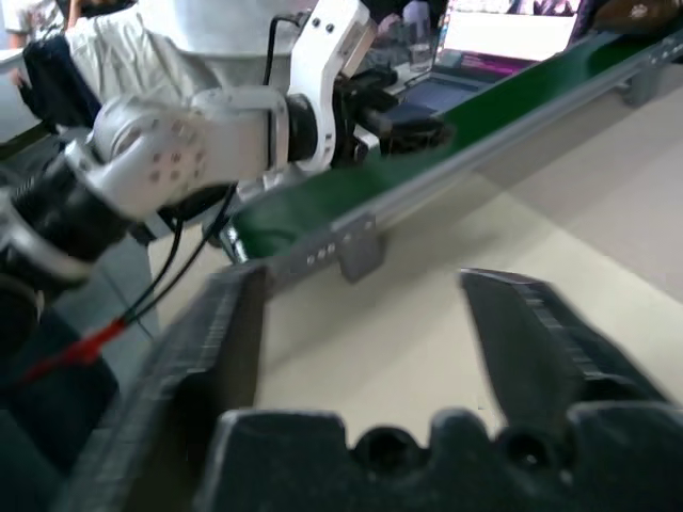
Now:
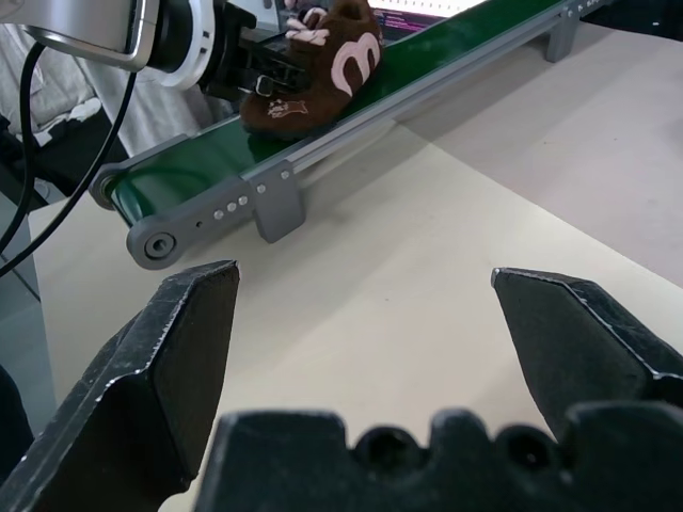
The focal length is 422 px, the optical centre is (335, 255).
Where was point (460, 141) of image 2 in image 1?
[534, 189]
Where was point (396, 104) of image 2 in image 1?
[471, 158]
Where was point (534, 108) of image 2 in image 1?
[612, 156]
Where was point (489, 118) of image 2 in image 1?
[564, 167]
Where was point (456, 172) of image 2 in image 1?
[528, 221]
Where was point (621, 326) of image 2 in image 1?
on the gripper
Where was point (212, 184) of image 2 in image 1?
[306, 233]
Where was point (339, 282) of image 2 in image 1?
[414, 322]
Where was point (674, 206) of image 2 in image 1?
out of view
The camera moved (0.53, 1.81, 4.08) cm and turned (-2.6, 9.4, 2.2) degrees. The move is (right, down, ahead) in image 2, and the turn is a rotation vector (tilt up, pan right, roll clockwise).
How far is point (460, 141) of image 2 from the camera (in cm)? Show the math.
Same point in image 1: (534, 189)
Lens distortion: small
Corrected for the turn = (534, 189) rotated by (2.6, -9.4, -2.2) degrees = (453, 168)
Parallax in y = 168 - 141 = 27 px
Pixels from centre = 168 - 255 = -87 px
Depth = (focal length × move down - pixels from centre × move ahead) / parallax = (422 × 1.81 - (-87) × 4.08) / 27 = (763.82 - (-354.96)) / 27 = 1118.78 / 27 = 41.4 cm
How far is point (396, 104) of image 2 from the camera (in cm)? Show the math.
Same point in image 1: (471, 158)
Lens distortion: small
Corrected for the turn = (471, 158) rotated by (2.6, -9.4, -2.2) degrees = (395, 138)
Parallax in y = 138 - 104 = 34 px
Pixels from centre = 138 - 255 = -117 px
Depth = (focal length × move down - pixels from centre × move ahead) / parallax = (422 × 1.81 - (-117) × 4.08) / 34 = (763.82 - (-477.36)) / 34 = 1241.18 / 34 = 36.5 cm
